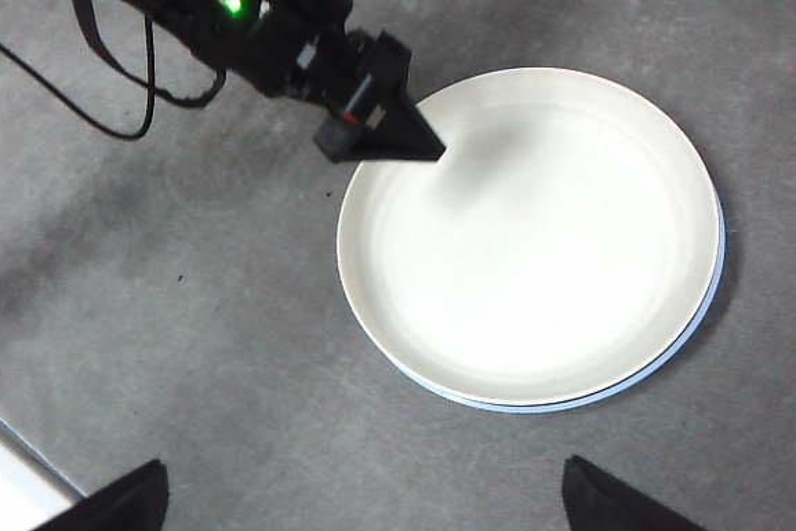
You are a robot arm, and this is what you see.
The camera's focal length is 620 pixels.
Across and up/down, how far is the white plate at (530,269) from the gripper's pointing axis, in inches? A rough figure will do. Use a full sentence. It's 4 inches right and 1 inch down in the gripper's frame.
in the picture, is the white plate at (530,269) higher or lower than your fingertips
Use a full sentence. In the picture, the white plate at (530,269) appears higher than the fingertips.
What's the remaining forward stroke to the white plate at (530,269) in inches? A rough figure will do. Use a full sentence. The gripper's remaining advance to be level with the white plate is 10 inches.
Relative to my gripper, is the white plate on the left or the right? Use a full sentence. To line up with the white plate, the gripper must shift right.
